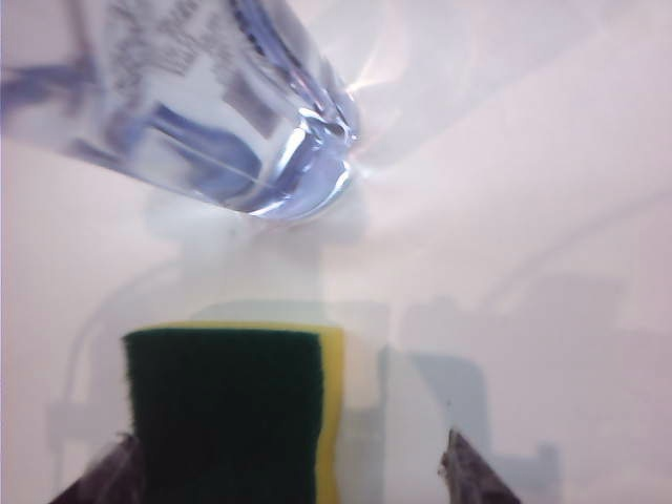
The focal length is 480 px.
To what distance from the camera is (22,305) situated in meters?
0.21

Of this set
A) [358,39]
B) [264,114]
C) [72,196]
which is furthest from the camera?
[72,196]

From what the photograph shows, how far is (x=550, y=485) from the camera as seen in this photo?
5.86 inches

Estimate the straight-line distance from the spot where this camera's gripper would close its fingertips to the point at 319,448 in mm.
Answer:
56

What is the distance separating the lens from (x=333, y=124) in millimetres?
148

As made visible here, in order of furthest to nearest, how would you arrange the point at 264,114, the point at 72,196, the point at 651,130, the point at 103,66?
the point at 72,196 → the point at 651,130 → the point at 264,114 → the point at 103,66

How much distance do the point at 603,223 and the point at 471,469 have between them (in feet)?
0.32

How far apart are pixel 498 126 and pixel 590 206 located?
0.04m

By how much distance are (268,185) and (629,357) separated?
4.70 inches

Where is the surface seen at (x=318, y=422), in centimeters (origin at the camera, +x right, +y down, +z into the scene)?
(-0.7, 5.2, 14.4)

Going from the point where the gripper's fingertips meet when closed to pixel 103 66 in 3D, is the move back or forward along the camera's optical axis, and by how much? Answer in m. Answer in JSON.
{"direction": "back", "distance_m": 0.020}

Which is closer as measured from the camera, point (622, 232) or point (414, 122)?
point (622, 232)

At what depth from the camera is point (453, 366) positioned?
0.16m

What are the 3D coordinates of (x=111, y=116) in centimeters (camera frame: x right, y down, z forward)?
(-4.1, -2.4, 8.5)

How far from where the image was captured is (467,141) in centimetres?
16.2

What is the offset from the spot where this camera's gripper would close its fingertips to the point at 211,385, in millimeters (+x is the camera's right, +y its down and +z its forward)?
(-33, 6, 57)

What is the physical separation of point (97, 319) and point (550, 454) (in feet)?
0.59

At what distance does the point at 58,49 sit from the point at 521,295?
0.14 meters

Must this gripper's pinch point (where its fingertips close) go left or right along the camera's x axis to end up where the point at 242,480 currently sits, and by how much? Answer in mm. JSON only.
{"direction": "left", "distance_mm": 22}

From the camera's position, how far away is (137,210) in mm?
200

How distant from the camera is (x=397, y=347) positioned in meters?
0.17

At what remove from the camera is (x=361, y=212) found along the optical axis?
172 mm

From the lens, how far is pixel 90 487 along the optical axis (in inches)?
3.07

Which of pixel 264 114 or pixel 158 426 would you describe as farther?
pixel 158 426

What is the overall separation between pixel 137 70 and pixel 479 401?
0.14 meters

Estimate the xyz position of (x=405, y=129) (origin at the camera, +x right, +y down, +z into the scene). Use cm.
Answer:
(2.3, -4.3, 16.9)

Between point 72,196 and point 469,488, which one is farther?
point 72,196
